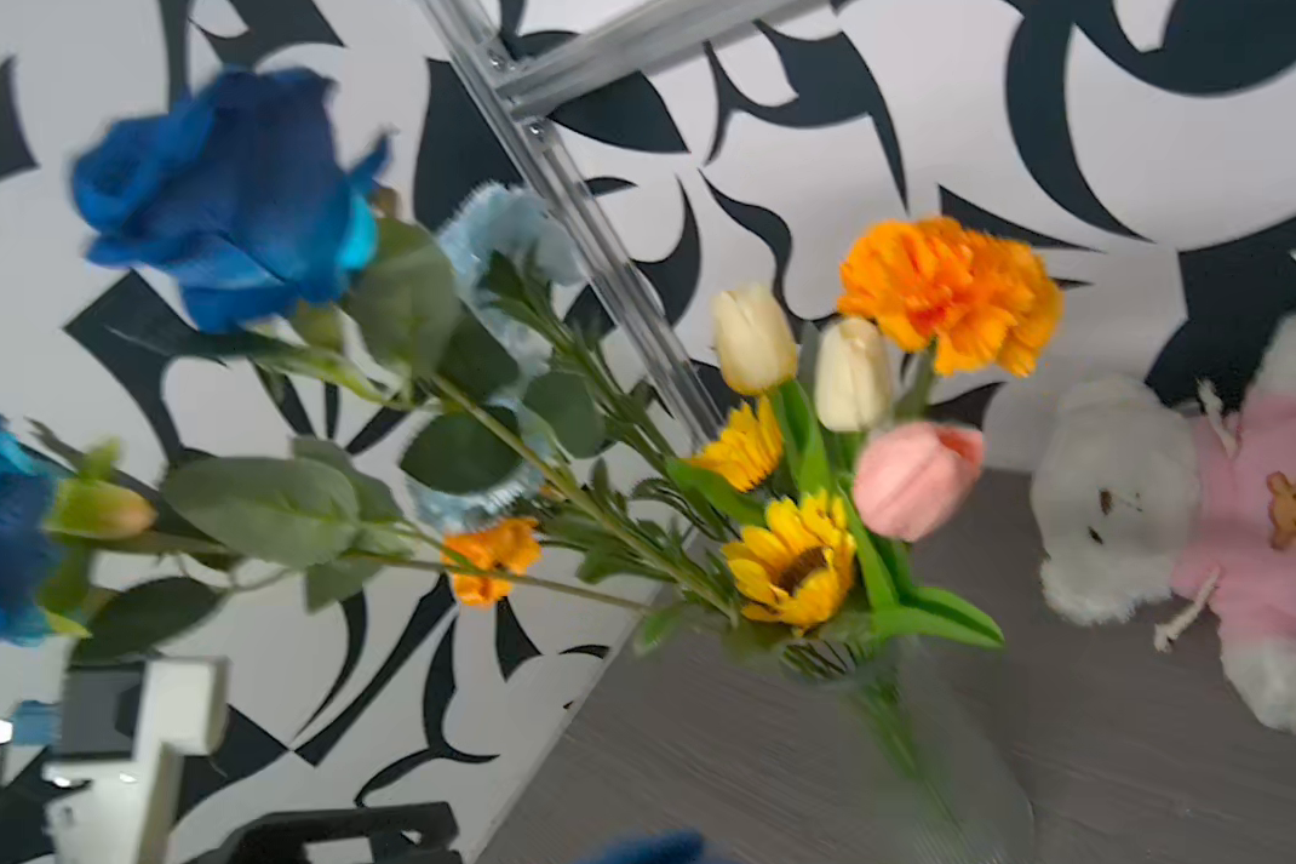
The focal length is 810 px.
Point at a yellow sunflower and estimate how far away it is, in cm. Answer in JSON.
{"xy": [796, 559], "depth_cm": 36.7}
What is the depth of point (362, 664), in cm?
66.6
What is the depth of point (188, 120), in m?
0.189
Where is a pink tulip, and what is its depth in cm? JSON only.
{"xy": [917, 468], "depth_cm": 27.1}
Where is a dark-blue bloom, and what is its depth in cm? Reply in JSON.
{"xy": [214, 195], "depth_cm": 19.1}
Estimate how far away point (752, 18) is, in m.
0.544
